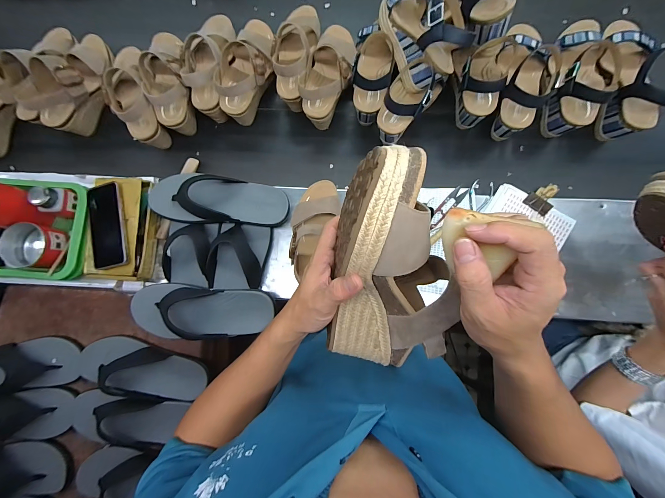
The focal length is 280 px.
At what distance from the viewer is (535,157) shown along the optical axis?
1.985 ft

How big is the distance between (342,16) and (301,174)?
1.235 feet

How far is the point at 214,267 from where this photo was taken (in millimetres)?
562

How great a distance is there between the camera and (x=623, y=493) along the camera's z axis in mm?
245

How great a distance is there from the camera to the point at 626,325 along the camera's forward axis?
0.641 meters

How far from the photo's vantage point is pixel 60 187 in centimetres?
56.5

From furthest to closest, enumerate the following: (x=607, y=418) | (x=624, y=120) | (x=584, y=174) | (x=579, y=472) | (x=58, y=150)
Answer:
(x=58, y=150), (x=584, y=174), (x=624, y=120), (x=607, y=418), (x=579, y=472)

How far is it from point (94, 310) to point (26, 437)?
293 mm

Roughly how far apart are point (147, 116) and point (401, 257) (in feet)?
2.035

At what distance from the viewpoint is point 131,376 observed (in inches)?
23.18

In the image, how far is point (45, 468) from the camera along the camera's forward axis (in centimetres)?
60.8

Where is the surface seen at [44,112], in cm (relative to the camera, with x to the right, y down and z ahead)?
(-60.4, -28.7, 59.0)

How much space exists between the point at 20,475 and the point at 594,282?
1240mm

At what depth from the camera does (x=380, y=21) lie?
57.2 centimetres

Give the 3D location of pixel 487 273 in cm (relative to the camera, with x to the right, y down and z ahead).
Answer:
(10.3, 1.7, 18.9)

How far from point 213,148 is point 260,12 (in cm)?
34.5

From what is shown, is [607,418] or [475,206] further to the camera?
[475,206]

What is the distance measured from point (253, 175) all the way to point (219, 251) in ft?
0.767

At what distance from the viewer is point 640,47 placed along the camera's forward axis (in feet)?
1.817

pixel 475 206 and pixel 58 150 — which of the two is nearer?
pixel 475 206

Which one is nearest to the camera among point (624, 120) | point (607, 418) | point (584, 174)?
point (607, 418)

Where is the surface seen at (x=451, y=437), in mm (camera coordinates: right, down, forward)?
(97, 154, 231)

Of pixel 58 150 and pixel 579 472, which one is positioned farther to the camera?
pixel 58 150
